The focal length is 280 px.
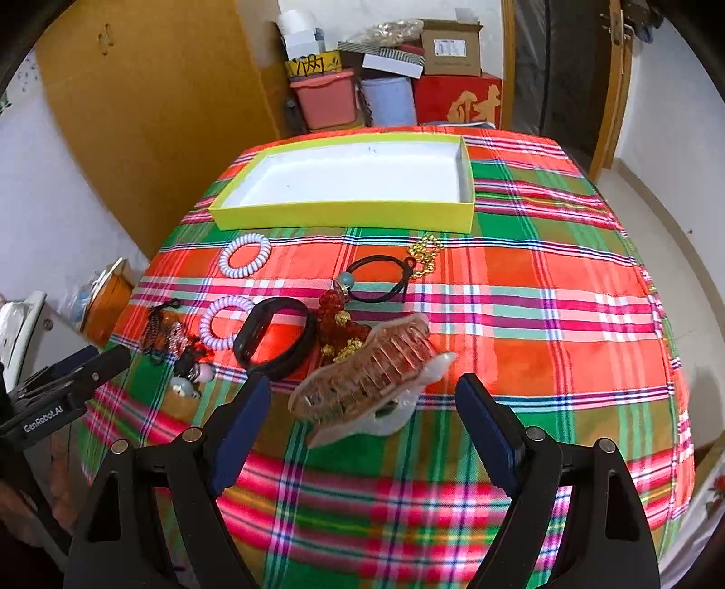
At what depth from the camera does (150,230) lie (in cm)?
88.1

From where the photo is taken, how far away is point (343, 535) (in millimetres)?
117

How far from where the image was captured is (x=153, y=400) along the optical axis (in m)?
0.183

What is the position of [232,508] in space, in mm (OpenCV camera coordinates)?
(-83, 132, 130)

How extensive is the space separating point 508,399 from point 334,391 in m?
0.106

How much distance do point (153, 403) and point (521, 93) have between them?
197.3cm

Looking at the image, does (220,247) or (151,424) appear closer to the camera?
(151,424)

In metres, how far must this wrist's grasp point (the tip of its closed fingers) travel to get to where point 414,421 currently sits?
0.050

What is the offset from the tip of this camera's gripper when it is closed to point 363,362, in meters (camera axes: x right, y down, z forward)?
(0.000, -0.008, 0.006)

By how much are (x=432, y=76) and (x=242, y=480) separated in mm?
1231

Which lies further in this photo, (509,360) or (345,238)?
(345,238)

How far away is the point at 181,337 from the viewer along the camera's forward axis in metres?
0.204

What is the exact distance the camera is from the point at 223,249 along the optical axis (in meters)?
0.272

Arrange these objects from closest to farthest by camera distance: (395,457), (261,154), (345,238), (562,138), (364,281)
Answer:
(395,457), (364,281), (345,238), (261,154), (562,138)

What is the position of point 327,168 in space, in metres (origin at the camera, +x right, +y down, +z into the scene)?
(-0.043, -0.176, 0.330)

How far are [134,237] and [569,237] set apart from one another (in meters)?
1.387

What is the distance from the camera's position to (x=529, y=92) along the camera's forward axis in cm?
106.4

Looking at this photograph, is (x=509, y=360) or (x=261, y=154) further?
(x=261, y=154)

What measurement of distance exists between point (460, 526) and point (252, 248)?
0.286m

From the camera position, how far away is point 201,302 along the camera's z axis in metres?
0.237

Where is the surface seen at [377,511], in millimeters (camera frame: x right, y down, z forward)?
(9, 116, 125)

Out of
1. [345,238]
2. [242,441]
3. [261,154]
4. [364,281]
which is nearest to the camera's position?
[242,441]

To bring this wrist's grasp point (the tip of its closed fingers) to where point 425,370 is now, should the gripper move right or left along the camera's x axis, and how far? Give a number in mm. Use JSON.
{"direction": "right", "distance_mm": 29}

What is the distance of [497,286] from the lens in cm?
19.5

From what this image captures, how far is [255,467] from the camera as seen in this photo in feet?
0.480

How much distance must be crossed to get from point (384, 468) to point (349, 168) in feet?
1.061

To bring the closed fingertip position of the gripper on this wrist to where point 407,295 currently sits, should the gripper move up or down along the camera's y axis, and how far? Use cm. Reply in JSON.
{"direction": "up", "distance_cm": 4.3}
